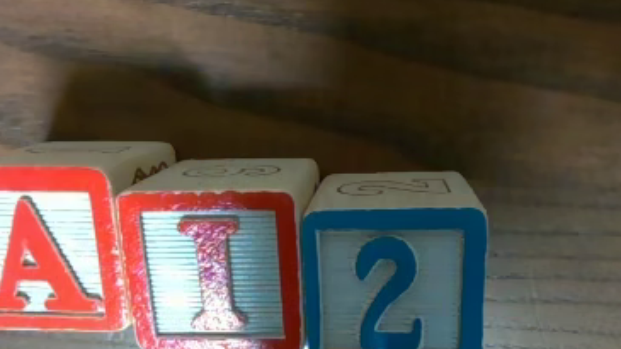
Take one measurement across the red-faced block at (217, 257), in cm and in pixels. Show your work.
True size ≈ 2.9 cm
Opposite edges: (126, 257), (298, 257)
Size in pixels = 298 − 126 = 172 px
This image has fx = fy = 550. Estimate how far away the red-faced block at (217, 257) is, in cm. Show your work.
Distance from the camera = focal length × true size / size in pixels = 550 × 2.9 / 172 = 9.3 cm
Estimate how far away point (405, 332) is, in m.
0.093
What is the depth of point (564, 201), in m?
0.115
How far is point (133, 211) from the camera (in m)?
0.089
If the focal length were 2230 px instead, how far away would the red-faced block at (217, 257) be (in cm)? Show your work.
Distance from the camera = focal length × true size / size in pixels = 2230 × 2.9 / 172 = 37.6 cm
